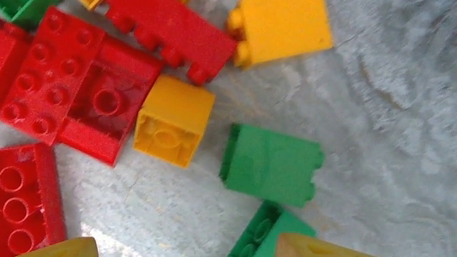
Query: Which way, left or right in the camera's view, would the yellow-orange lego near (174, 114) move if kicked on the side turned away from the red lego near (17, 176)?
Result: left
Query: During a left-to-right gripper sweep in the camera's view, is the red lego near (17, 176) reached after or before the gripper's present spot?
Result: before
